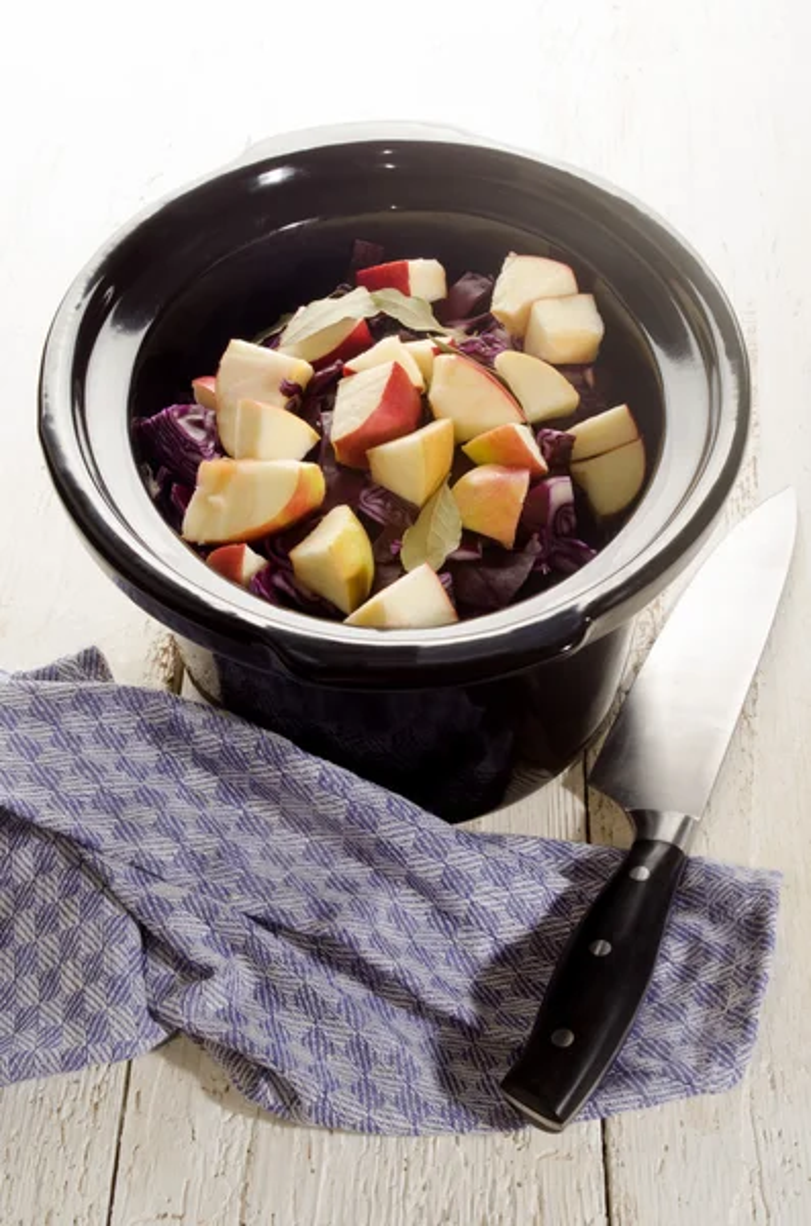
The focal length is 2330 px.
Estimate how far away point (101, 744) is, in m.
0.921
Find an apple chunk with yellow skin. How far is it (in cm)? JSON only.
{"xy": [250, 499], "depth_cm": 88.9}
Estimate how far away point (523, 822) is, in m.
0.958
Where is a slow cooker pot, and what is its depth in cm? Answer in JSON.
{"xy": [297, 254], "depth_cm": 98.8}
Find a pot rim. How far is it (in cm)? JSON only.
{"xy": [438, 644], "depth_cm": 81.8}
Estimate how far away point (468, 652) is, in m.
0.817
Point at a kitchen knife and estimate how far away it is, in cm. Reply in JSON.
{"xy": [662, 808], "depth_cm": 91.3}
